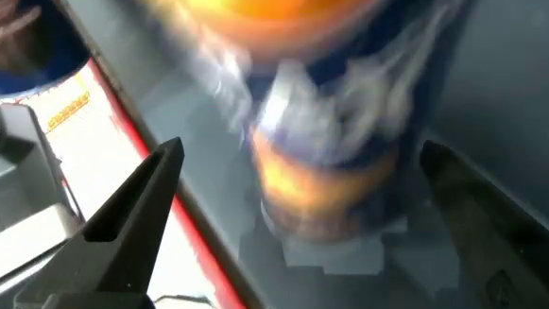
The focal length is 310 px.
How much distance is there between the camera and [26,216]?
13.88 inches

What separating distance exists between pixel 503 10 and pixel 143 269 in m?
0.268

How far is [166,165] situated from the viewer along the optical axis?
10.5 cm

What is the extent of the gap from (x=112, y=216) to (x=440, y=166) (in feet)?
0.334

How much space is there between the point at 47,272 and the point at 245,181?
0.404ft

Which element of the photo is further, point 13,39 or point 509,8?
point 509,8

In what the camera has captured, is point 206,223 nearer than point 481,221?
No

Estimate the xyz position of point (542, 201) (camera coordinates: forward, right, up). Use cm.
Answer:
(15.4, 13.8, -2.4)

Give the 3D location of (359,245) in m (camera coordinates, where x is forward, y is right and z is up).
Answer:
(0.160, 0.045, -0.048)

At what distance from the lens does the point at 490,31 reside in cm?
20.5

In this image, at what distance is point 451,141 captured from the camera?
0.581ft

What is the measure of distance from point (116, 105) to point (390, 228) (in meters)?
0.205

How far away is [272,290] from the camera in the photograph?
157mm

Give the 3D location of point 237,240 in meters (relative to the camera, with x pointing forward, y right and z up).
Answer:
(0.171, -0.020, -0.048)

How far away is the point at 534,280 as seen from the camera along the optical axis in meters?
0.065

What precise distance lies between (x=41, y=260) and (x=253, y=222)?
0.948ft

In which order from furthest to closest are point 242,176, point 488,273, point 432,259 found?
point 242,176 > point 432,259 > point 488,273

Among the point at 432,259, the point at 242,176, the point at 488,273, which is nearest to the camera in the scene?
the point at 488,273

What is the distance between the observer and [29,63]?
0.594ft

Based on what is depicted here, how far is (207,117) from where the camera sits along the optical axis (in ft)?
0.695

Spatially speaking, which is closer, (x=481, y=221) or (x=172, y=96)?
(x=481, y=221)

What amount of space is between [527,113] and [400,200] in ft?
0.307

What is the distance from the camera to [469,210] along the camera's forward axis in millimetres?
88
